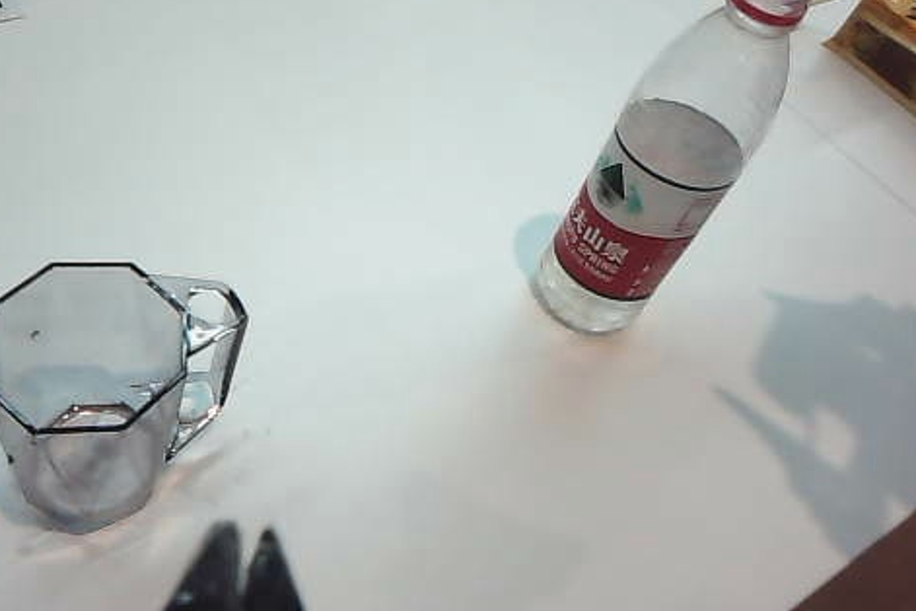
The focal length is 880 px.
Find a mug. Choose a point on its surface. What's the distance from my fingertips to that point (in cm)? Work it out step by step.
Where the fingertips would meet: pixel (247, 562), depth ≈ 9.5 cm
Mug: pixel (94, 390), depth ≈ 42.4 cm
Ahead = object depth - fingertip depth = 42.4 - 9.5 = 32.9 cm
Right of the fingertips ≈ -10.5 cm
Down from the fingertips ≈ 4.9 cm
Straight-line distance = sqrt(ahead^2 + right^2 + down^2) = sqrt(32.9^2 + (-10.5)^2 + 4.9^2) = 34.9 cm
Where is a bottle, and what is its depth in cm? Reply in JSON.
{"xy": [668, 176], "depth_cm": 42.1}
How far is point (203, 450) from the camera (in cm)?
43.0
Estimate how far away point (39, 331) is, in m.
0.380
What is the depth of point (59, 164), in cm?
53.8
